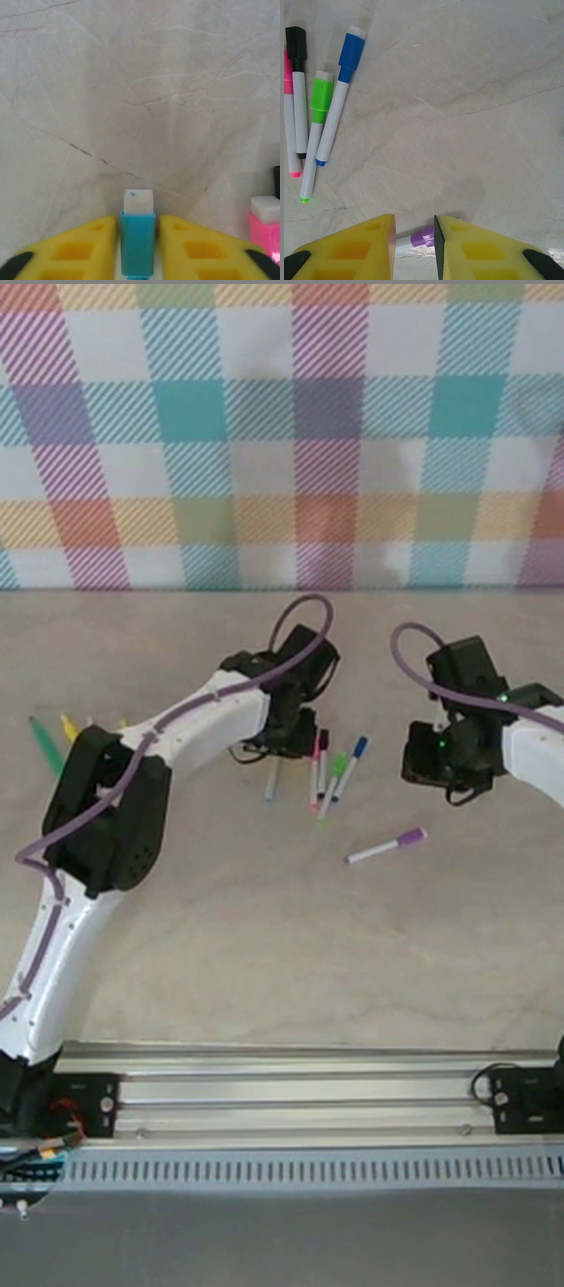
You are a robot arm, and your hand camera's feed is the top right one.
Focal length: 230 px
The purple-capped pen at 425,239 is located 9.1cm from the end effector's fingertips.
